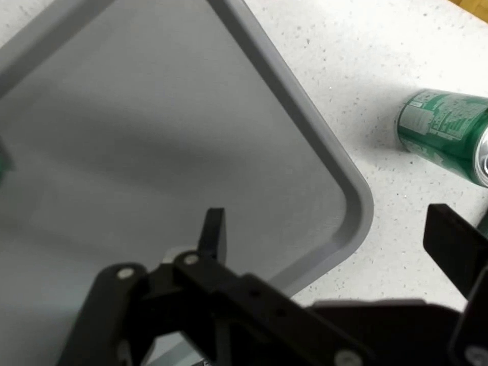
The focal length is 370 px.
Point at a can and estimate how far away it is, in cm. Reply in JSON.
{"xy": [486, 138], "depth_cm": 22.4}
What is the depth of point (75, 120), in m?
0.290
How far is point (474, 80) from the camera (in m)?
0.318
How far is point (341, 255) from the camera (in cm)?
34.4
